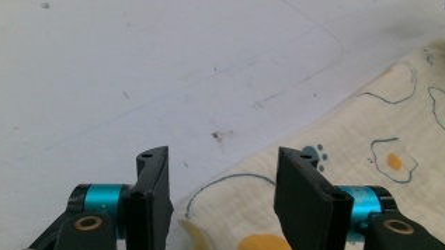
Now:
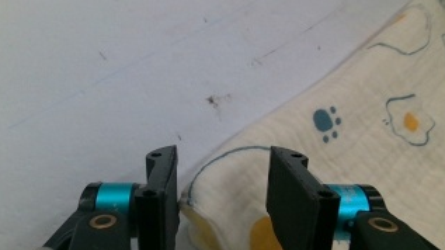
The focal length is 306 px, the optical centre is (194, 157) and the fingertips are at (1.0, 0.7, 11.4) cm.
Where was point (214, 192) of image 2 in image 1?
[209, 209]
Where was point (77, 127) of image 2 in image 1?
[100, 151]
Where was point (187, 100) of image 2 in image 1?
[195, 134]
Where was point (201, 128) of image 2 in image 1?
[205, 158]
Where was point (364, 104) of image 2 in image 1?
[349, 144]
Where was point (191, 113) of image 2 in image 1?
[198, 145]
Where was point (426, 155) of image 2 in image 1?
[409, 191]
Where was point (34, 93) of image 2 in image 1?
[67, 122]
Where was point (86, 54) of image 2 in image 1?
[112, 93]
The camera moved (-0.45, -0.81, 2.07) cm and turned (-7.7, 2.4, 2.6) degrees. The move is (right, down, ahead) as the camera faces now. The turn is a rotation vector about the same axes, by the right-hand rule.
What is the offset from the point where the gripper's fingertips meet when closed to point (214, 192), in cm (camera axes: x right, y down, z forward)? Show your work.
Match in image 1: (209, 209)
Lens distortion: small
Without the rotation = (209, 209) rotated by (7.7, -2.4, -2.6) degrees = (197, 167)
Shift in y = 167 - 192 = -25 px
Pixels from centre = 167 - 157 = 10 px
Depth = (focal length * move down - pixels from centre * move ahead) / shift = (306 * (-0.81) - 10 * 2.07) / (-25) = (-247.86 - 20.7) / (-25) = -268.56 / (-25) = 10.7 cm
Right of the camera = (x - centre x) * depth / focal length = (214 - 194) * 10.7 / 306 = 0.7 cm
Down from the camera = (y - centre y) * depth / focal length = (192 - 157) * 10.7 / 306 = 1.2 cm
Offset = (right, down, depth) - fingertips = (0.7, 1.2, 10.7) - (1.0, 0.7, 11.4) = (-0.3, 0.5, -0.7) cm
Between the fingers? yes
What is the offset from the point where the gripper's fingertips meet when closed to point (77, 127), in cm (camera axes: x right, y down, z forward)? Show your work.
Match in image 1: (100, 151)
Lens distortion: small
Without the rotation = (100, 151) rotated by (7.7, -2.4, -2.6) degrees = (84, 114)
Shift in y = 114 - 127 = -13 px
Pixels from centre = 114 - 157 = -43 px
Depth = (focal length * move down - pixels from centre * move ahead) / shift = (306 * (-0.81) - (-43) * 2.07) / (-13) = (-247.86 - (-89.01)) / (-13) = -158.85 / (-13) = 12.2 cm
Right of the camera = (x - centre x) * depth / focal length = (77 - 194) * 12.2 / 306 = -4.7 cm
Down from the camera = (y - centre y) * depth / focal length = (127 - 157) * 12.2 / 306 = -1.2 cm
Offset = (right, down, depth) - fingertips = (-4.7, -1.2, 12.2) - (1.0, 0.7, 11.4) = (-5.7, -1.9, 0.8) cm
Between the fingers? no
